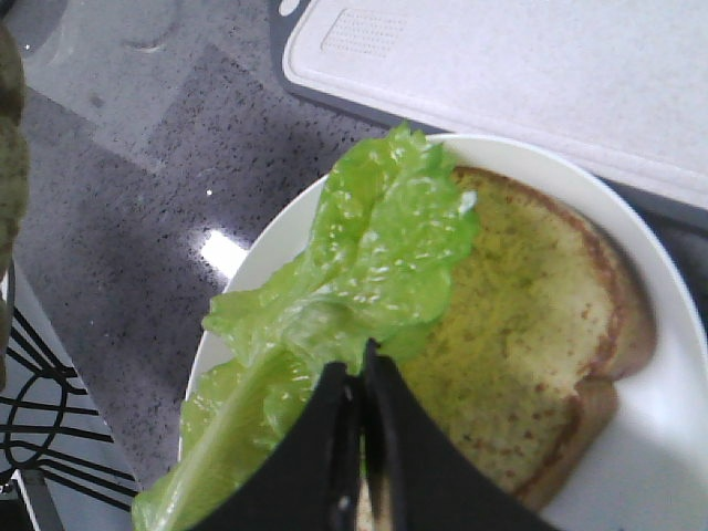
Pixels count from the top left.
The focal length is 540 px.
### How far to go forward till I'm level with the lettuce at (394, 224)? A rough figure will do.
In the gripper's forward direction, the gap from the tips to the lettuce at (394, 224) measures 2in.

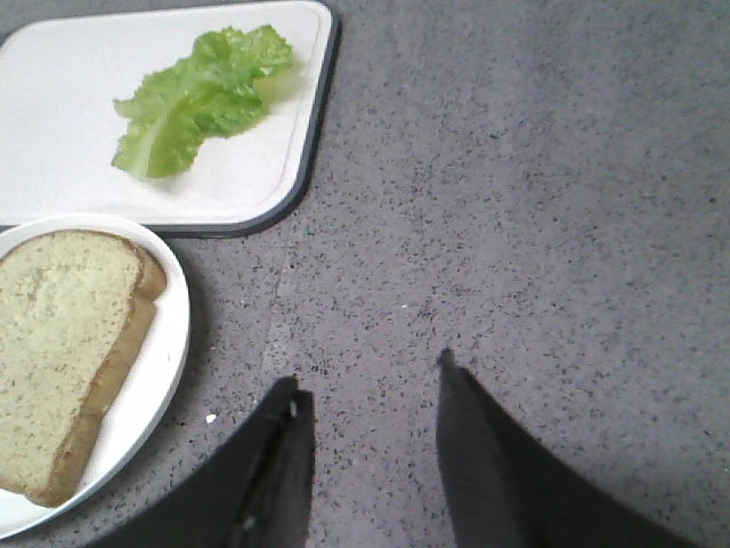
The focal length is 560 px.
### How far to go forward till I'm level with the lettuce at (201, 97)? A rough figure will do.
In the gripper's forward direction, the gap from the tips to the lettuce at (201, 97) measures 12in.

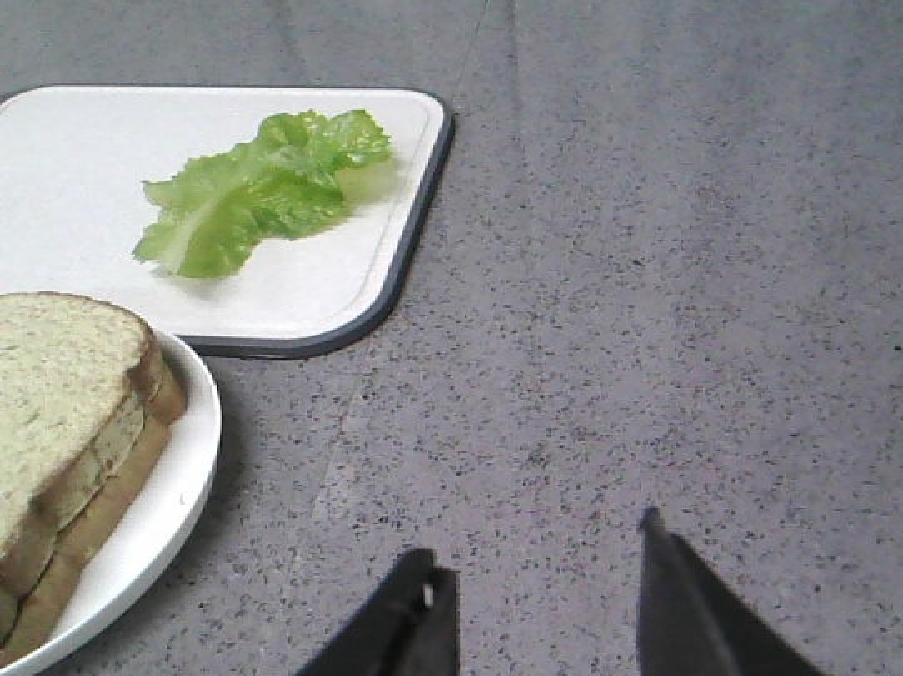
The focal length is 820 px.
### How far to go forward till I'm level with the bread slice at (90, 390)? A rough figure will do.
In the gripper's forward direction, the gap from the tips to the bread slice at (90, 390) measures 8in.

